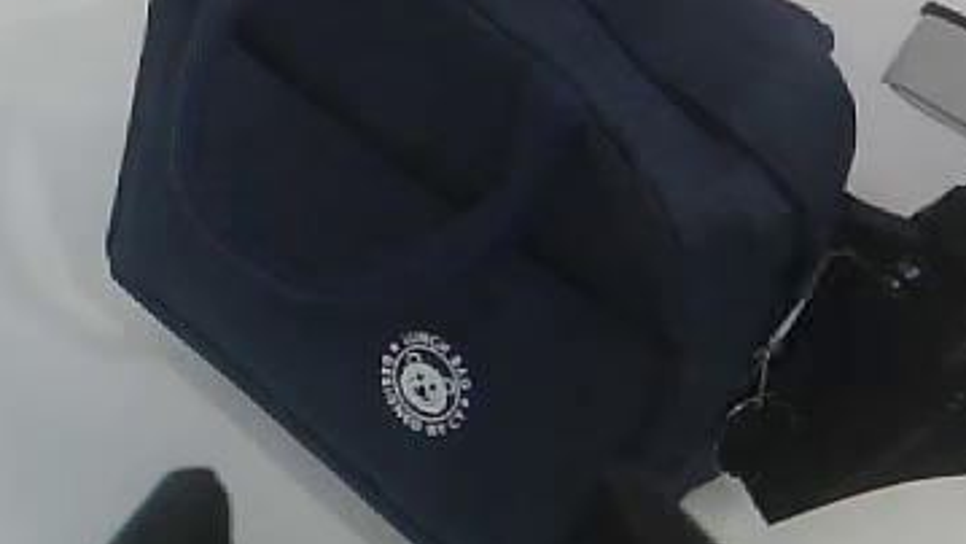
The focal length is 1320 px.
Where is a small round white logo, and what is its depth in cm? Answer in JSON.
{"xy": [426, 383], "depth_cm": 41.6}
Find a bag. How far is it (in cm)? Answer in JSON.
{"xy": [480, 181], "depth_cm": 37.5}
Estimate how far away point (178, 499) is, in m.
0.110
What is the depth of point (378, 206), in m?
0.402
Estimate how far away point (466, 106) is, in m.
0.371
